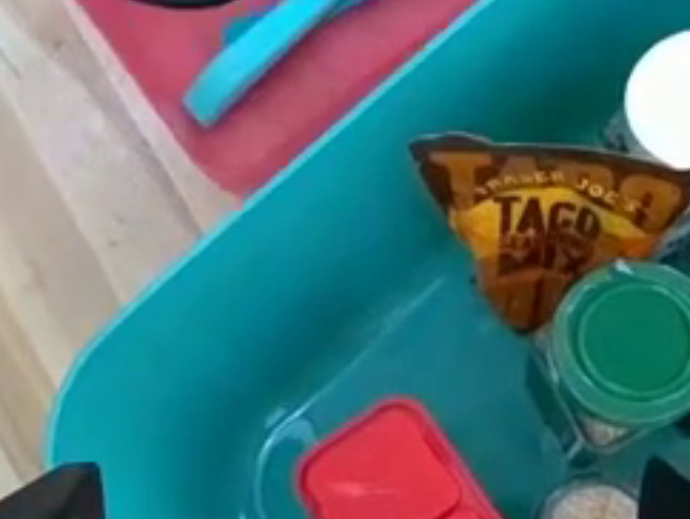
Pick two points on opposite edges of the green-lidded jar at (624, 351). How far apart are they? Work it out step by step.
Physical size ~ 4.4 cm
Edges: (588, 278), (662, 426)
Apparent size = sqrt((662 - 588)**2 + (426 - 278)**2) = 165 px
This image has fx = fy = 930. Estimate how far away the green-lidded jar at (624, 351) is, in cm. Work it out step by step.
Depth = focal length * physical size / apparent size = 930 * 4.4 / 165 = 24.8 cm
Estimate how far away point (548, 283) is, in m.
0.329
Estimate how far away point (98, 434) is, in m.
0.285
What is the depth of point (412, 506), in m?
0.279
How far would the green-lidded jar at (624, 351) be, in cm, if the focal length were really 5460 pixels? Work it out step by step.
Depth = focal length * physical size / apparent size = 5460 * 4.4 / 165 = 145.6 cm
